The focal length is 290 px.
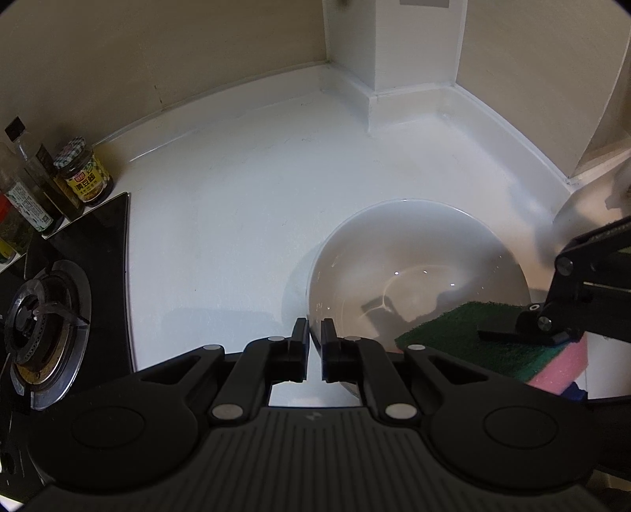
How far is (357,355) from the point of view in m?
0.100

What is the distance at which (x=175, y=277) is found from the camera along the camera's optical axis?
0.291 meters

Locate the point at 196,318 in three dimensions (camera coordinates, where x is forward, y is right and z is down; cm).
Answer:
(26.6, -11.5, 5.5)

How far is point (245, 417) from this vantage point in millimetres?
59

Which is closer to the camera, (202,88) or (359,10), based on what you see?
(359,10)

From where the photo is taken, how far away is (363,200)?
0.323 m

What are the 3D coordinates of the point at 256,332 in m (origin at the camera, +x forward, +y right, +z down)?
(0.256, -0.052, 0.064)

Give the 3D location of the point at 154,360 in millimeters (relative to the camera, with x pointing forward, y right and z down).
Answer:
(245, -156, 96)

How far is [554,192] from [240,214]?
377 millimetres

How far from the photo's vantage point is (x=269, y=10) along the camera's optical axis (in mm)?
316

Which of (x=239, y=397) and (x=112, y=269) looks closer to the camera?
(x=239, y=397)

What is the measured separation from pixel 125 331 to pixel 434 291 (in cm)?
30.0

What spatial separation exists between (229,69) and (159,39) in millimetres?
127

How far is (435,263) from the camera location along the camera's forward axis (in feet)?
0.743

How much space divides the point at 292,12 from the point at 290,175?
0.273 metres

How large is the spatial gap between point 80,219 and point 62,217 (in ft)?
0.183

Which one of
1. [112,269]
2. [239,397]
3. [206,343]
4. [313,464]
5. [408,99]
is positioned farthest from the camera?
[408,99]

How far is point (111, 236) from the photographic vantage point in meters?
0.324

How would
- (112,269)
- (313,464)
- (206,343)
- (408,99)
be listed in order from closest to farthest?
(313,464) → (206,343) → (112,269) → (408,99)

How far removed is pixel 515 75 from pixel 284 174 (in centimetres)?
32.9

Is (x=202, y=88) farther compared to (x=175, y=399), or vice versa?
(x=202, y=88)

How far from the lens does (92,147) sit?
36.3 centimetres

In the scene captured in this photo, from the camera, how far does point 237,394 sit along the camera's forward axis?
0.221 feet
